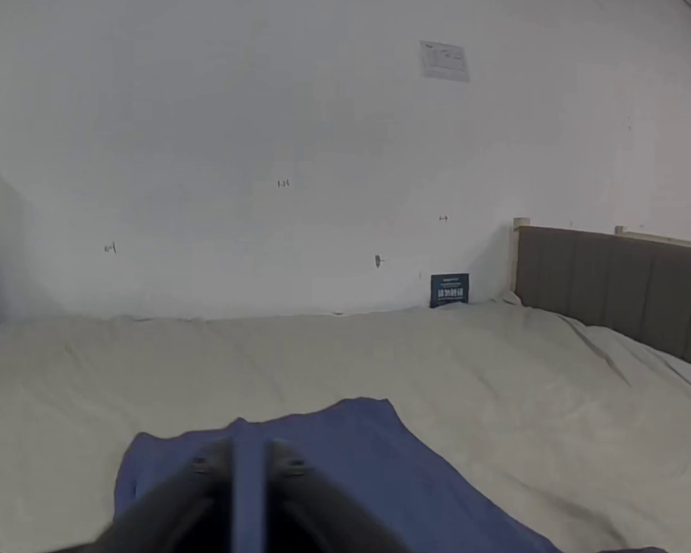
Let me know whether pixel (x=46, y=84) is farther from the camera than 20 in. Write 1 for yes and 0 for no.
1

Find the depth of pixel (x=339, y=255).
about 50.2 in

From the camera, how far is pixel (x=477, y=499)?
about 15.4 in

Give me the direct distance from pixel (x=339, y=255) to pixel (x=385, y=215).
about 8.9 in

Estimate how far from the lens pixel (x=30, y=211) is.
about 37.7 in

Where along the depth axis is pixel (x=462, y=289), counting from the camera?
about 55.9 in

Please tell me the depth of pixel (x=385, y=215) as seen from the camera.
about 51.0 in

